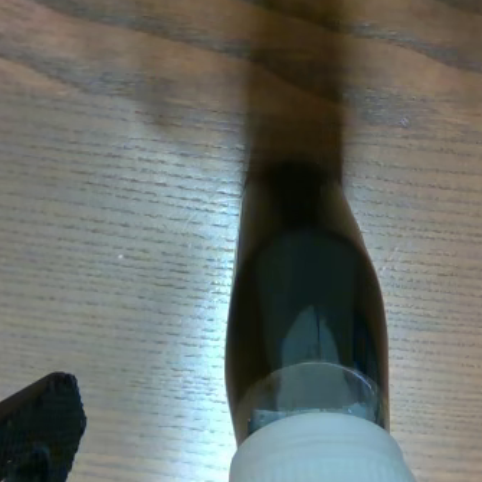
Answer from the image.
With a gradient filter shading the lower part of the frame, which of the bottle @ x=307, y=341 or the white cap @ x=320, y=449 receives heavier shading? the white cap
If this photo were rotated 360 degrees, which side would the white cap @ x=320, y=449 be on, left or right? right
